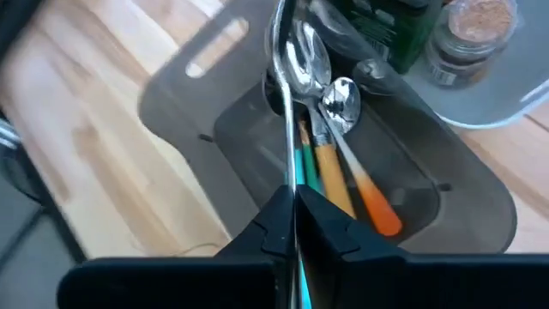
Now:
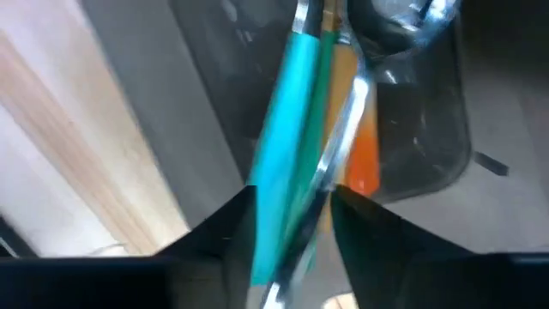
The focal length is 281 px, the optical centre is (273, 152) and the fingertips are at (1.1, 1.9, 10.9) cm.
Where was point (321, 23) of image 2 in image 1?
[300, 139]
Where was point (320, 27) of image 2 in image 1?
[300, 143]
